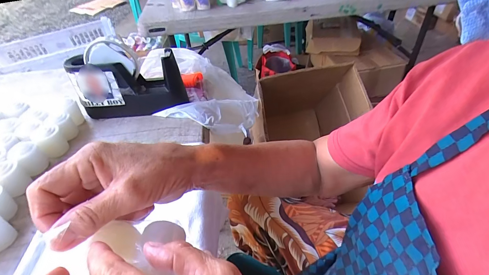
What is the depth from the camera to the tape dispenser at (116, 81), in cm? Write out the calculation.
Opposite edges: (69, 78), (182, 78)
Physical span parallel to the image plane ≈ 19.4 cm
Span in pixels = 182 - 69 = 113 px
Focal length ≈ 260 px
Distance from the camera = focal length * physical span / span in pixels = 260 * 19.4 / 113 = 44.6 cm
